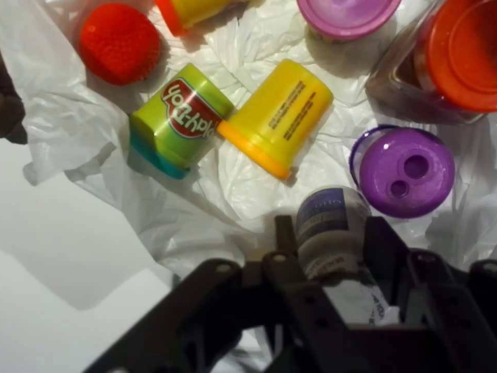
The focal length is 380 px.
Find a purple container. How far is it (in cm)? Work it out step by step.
Position in the image: (407, 173)
Edge pixels: (396, 217), (406, 128)
Size in the image = √((406 - 396)² + (217 - 128)²) = 90 px
Actual size ≈ 4.4 cm
Distance = focal length × actual size / size in the image = 380 × 4.4 / 90 = 18.6 cm
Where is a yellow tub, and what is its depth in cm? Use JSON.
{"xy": [286, 112], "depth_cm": 20.3}
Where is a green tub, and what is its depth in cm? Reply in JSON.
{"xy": [183, 116], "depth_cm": 21.0}
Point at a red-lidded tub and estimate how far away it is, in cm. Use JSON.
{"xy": [495, 52], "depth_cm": 12.5}
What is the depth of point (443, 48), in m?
0.128
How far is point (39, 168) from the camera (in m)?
0.197
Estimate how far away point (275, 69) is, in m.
0.218
